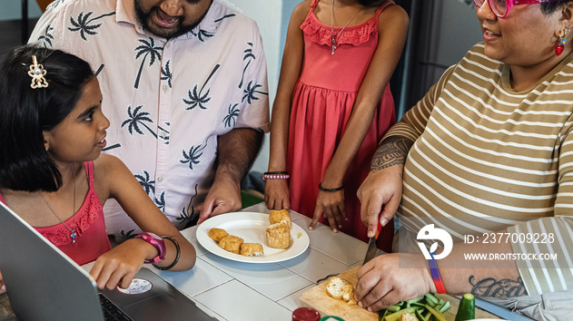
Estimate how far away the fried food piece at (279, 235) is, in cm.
140.0
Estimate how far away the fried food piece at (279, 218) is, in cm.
149.0
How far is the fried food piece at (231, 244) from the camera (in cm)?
137.8
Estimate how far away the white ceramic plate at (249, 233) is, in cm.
147.0
